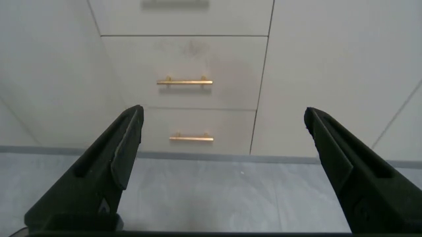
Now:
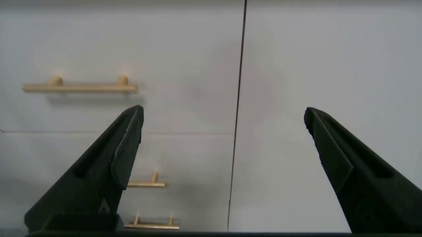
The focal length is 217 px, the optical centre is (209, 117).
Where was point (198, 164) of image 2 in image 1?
[236, 70]
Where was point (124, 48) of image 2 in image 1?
out of view
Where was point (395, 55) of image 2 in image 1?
out of view
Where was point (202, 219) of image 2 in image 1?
[230, 137]
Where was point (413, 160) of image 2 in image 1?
[397, 70]
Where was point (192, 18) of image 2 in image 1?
out of view
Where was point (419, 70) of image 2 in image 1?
out of view
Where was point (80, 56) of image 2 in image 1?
out of view
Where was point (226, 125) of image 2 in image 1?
[261, 29]
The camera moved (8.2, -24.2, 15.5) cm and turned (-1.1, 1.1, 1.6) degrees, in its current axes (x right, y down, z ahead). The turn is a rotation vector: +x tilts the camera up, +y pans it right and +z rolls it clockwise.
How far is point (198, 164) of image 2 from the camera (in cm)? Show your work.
In image 1: (236, 70)
Lens distortion: small
With the camera's turn undone = (236, 70) rotated by (1.1, -1.1, -1.6) degrees = (231, 65)
Disparity in y = 65 - 164 = -99 px
Pixels from centre = 65 - 117 = -52 px
Depth = (focal length × move down - pixels from centre × move ahead) / disparity = (217 × (-24.2) - (-52) × 15.5) / (-99) = (-5251.4 - (-806)) / (-99) = -4445.4 / (-99) = 44.9 cm
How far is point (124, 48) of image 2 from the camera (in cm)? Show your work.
In image 1: out of view, so can't triangulate
Depth by eye ≈ 26.9 cm
